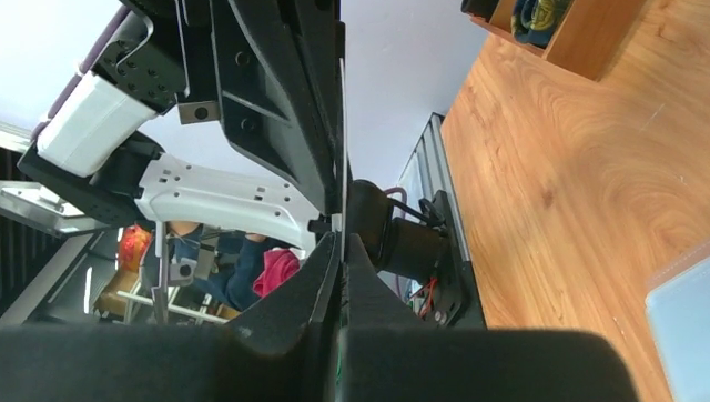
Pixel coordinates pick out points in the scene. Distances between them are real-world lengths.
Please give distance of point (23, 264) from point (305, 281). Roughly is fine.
4.04 m
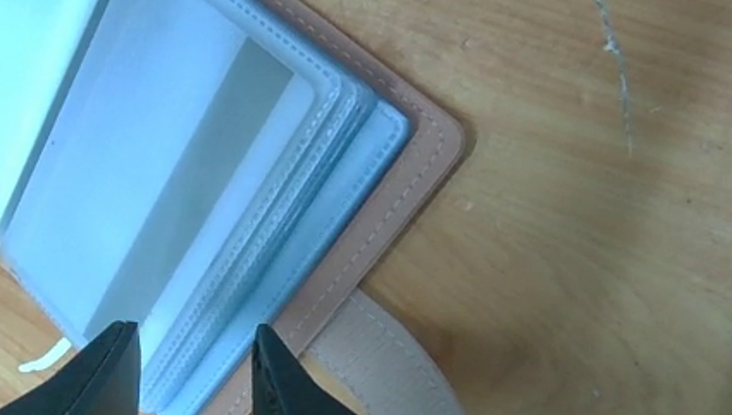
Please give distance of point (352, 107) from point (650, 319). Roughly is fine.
0.07 m
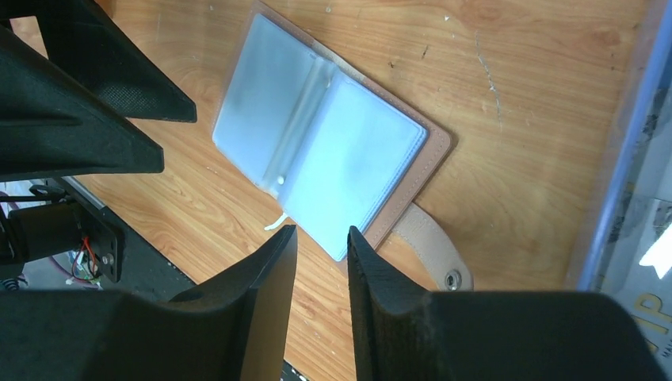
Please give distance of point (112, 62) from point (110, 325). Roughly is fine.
0.21 m
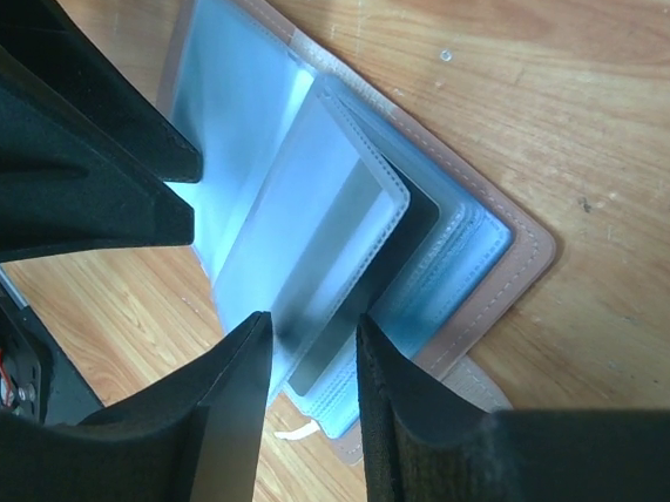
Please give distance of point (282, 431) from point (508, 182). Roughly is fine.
0.13 m
